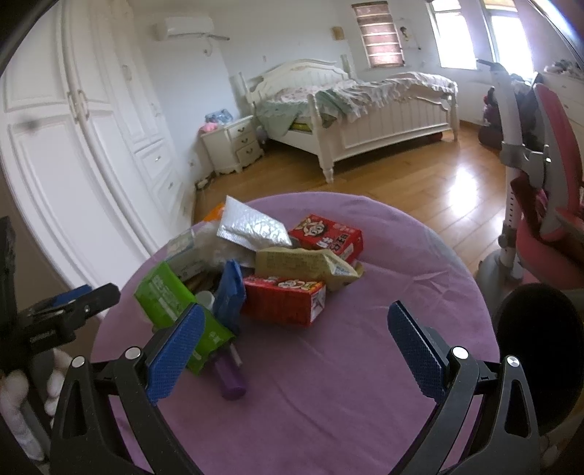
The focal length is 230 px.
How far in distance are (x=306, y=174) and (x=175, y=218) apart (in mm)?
1197

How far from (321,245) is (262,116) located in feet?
10.002

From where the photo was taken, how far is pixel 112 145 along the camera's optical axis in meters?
0.658

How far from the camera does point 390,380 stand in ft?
0.499

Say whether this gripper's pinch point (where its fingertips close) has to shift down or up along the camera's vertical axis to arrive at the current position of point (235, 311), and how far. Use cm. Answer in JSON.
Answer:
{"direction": "down", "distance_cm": 2.5}

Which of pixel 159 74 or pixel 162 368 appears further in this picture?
pixel 159 74

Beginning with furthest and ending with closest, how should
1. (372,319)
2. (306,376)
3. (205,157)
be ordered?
(205,157) → (372,319) → (306,376)

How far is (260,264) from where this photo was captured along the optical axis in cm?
26.7

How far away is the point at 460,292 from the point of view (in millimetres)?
185

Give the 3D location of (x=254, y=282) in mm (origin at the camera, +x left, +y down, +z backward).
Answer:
(39, 38, -220)

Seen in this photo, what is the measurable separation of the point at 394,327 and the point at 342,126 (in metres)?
1.719

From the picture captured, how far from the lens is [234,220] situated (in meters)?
0.283

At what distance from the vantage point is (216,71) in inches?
93.84

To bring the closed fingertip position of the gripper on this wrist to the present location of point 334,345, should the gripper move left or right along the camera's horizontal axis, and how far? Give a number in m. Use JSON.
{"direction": "right", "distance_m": 0.037}

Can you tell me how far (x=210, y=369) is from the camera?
20.0cm

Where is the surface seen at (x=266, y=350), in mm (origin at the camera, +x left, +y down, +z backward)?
(27, 108, -208)

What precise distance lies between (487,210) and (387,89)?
47.85 inches

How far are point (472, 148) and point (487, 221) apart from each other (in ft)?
4.799

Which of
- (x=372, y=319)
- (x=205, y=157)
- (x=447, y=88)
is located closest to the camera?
(x=372, y=319)

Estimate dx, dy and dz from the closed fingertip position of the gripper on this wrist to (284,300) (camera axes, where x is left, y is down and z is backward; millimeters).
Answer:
(9, 14, -66)

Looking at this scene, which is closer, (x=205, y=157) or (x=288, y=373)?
(x=288, y=373)

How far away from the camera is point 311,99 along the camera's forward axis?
1.351 m

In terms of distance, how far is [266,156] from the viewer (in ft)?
9.085

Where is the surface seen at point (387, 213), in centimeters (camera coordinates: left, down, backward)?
(-14.0, -4.5, -31.8)

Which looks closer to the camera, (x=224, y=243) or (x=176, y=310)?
(x=176, y=310)

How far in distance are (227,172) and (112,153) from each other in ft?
6.871

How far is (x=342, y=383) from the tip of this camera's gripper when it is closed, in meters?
0.099
